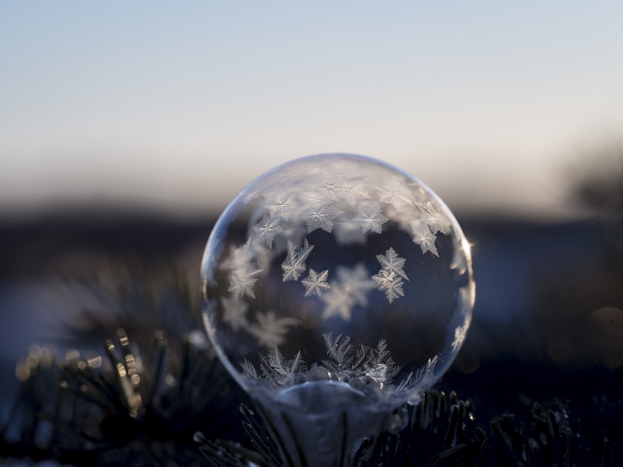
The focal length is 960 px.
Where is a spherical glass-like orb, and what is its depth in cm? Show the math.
Pixel: (337, 285)
Opposite edges: (203, 279), (474, 289)
Size in pixels = √((474 - 203)² + (289 - 279)²) = 271 px
Actual size ≈ 4.2 cm
Depth = focal length · actual size / size in pixels = 960 · 4.2 / 271 = 14.9 cm
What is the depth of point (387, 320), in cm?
14.7
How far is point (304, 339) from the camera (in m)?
0.146
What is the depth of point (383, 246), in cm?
14.7
